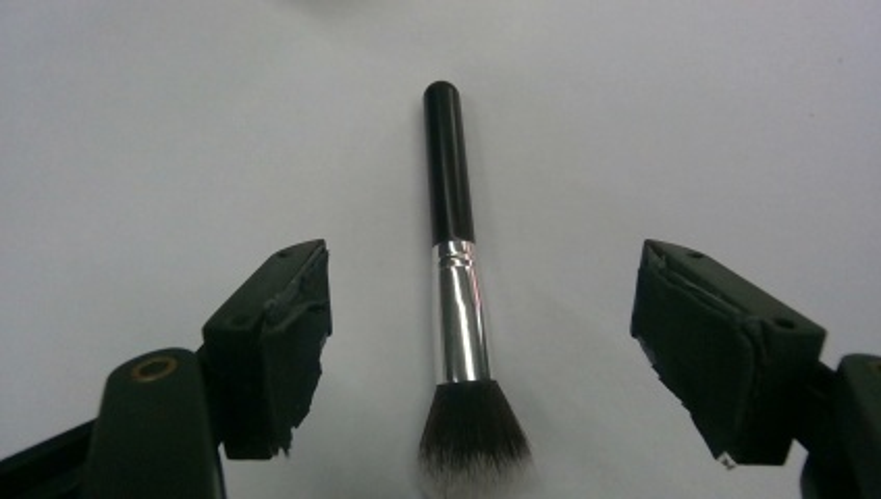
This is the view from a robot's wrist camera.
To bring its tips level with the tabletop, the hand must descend 0.066 m.
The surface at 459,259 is 0.016 m above the tabletop.
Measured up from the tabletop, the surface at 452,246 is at 0.016 m.
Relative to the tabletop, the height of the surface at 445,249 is 0.016 m.
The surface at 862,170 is 0.000 m above the tabletop.
